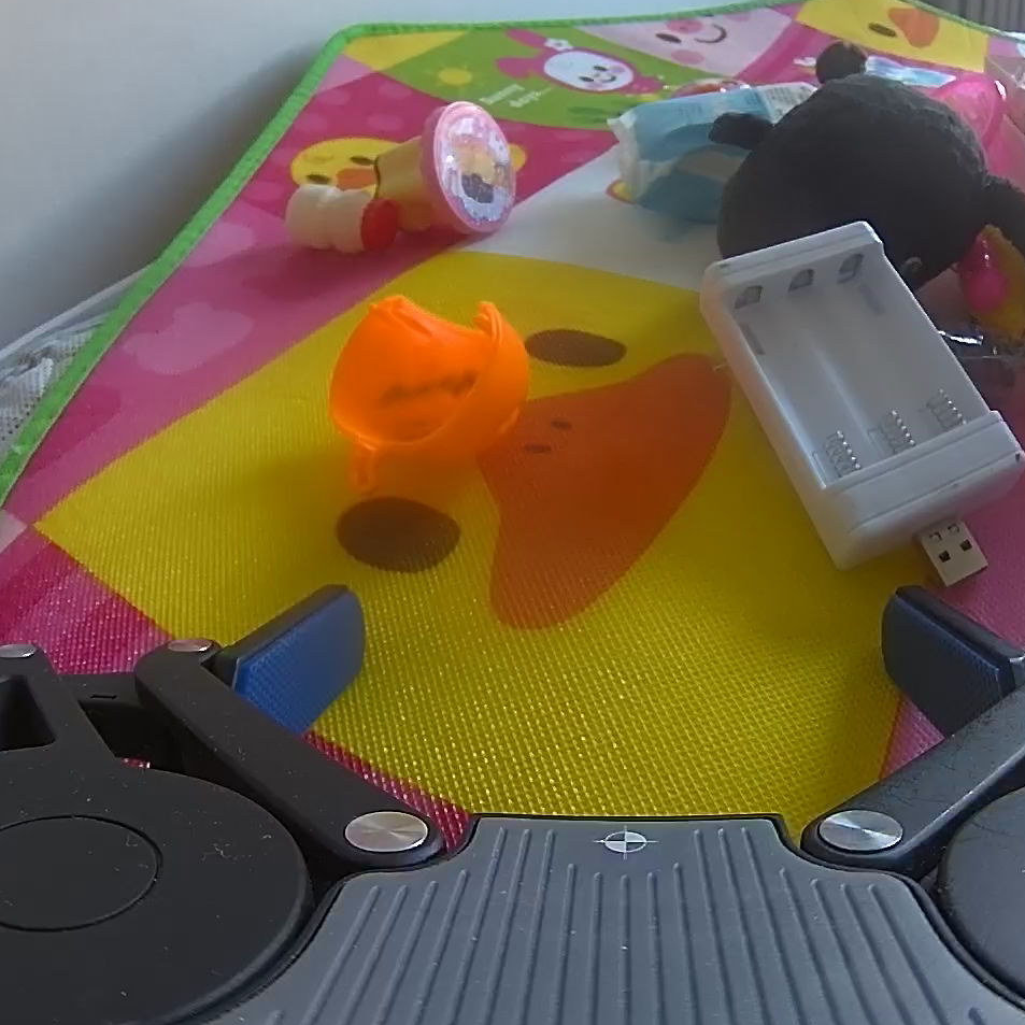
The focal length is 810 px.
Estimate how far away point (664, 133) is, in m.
0.31
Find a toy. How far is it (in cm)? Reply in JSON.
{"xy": [425, 389], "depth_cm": 17.7}
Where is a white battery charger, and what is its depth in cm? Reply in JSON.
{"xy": [885, 438], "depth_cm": 16.2}
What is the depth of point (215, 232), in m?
0.32
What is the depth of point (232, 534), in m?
0.16
